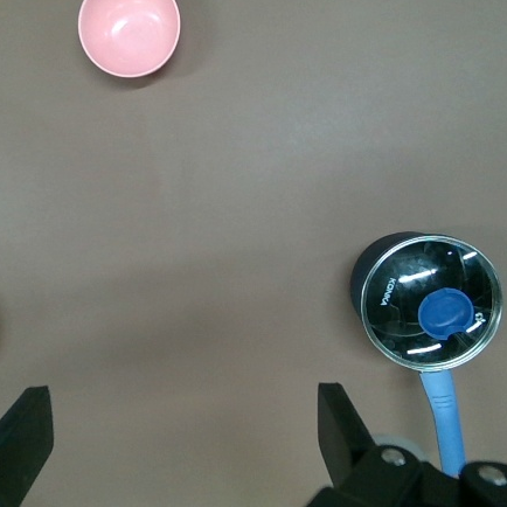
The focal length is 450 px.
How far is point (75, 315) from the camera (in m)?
0.686
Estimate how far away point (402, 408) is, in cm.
65.8
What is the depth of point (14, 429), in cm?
12.2
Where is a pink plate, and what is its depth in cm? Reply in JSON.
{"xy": [127, 19], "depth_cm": 63.2}
